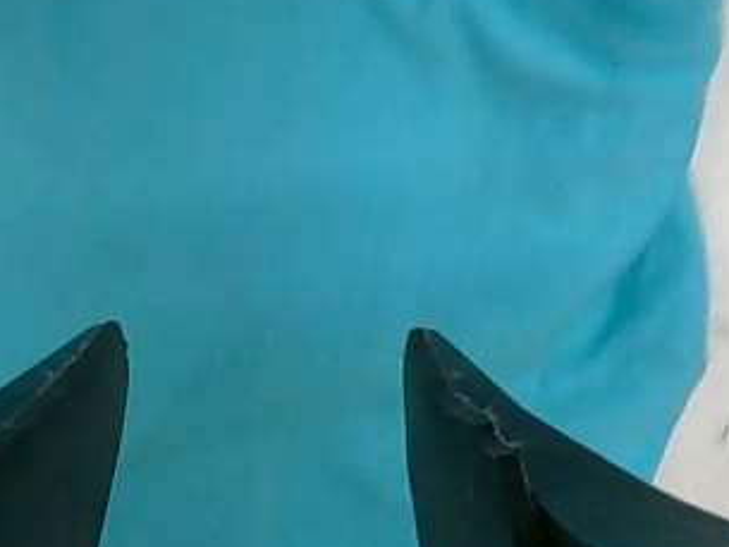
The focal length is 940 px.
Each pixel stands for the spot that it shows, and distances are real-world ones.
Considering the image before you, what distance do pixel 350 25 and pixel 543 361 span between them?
117 millimetres

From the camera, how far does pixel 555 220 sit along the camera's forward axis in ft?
0.924

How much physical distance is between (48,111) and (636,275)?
0.181m

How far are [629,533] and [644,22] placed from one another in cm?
21.2

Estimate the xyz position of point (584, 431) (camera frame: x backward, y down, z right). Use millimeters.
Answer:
(-286, 47, 65)

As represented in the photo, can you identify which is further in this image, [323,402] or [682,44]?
[323,402]

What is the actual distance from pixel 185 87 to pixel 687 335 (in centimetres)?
16.5

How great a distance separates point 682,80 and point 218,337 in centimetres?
15.3

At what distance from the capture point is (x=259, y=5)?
0.271 metres

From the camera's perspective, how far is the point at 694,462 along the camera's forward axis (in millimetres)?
312

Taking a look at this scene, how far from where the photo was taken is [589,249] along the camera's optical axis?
28.2cm

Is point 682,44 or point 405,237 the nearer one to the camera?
point 682,44

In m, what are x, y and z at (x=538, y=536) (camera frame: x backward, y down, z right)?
(-0.075, 0.021, 0.014)

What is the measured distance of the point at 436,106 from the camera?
10.92 inches

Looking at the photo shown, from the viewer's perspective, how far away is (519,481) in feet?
0.293

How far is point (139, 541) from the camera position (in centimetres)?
28.7

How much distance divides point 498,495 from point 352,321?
20.0cm

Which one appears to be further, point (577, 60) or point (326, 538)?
point (326, 538)

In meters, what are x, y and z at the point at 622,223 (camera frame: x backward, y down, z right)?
(-0.279, -0.015, 0.075)

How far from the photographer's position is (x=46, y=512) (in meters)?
0.102

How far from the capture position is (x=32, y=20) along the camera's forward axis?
0.266 metres
